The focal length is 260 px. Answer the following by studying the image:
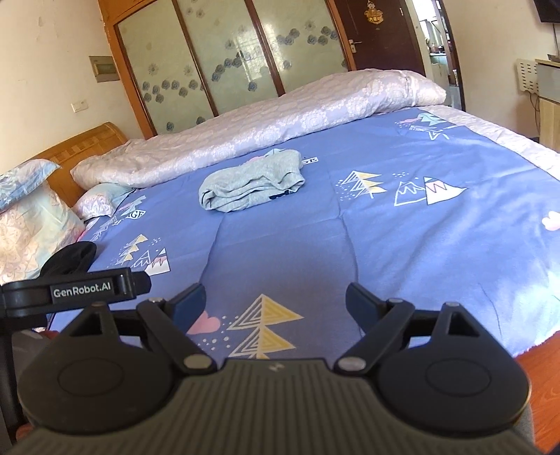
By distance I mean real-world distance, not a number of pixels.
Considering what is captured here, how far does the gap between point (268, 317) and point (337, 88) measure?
45.04 inches

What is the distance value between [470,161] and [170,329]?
1.909 ft

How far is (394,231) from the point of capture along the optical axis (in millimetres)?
346

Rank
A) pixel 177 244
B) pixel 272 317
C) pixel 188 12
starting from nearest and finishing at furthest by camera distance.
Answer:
pixel 272 317, pixel 177 244, pixel 188 12

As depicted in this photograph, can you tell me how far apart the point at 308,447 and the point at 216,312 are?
0.310 m

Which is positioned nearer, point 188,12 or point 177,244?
point 177,244

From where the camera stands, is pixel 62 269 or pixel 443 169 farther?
pixel 62 269

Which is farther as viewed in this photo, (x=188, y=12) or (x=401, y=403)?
(x=188, y=12)

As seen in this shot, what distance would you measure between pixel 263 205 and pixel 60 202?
87.7cm

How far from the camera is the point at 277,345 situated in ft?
0.816

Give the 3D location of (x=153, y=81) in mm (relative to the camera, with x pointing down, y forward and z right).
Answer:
(-1293, 1928, -1097)

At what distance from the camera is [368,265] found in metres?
0.308

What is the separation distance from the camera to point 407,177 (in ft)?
1.512

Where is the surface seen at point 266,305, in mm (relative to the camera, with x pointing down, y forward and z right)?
(98, 307, -10)

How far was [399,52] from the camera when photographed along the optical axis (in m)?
1.910

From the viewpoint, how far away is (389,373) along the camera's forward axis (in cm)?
5.0

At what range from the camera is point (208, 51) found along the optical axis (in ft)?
5.990

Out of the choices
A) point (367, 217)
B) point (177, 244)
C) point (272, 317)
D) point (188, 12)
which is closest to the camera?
point (272, 317)

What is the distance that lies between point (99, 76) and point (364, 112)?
2059 millimetres

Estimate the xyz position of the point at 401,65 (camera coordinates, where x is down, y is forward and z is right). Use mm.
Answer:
(-1529, 1962, 1212)

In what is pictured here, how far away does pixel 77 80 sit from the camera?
1276 mm

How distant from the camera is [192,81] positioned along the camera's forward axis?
1.966 metres

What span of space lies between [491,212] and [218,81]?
223.2 cm
